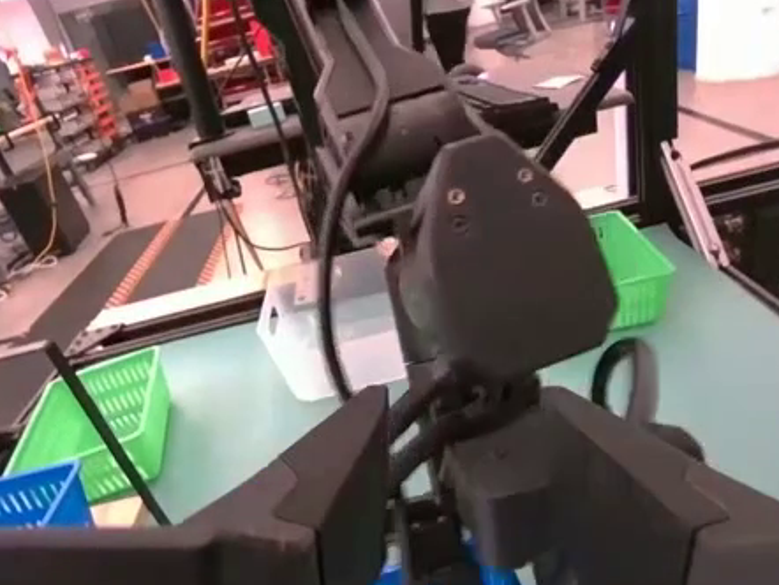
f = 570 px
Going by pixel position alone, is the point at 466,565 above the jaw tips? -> no
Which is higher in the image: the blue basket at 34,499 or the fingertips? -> the fingertips
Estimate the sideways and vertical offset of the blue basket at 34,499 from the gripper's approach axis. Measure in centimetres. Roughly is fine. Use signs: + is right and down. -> [-26, 19]
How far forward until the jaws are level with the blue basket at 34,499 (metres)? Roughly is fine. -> 0.21
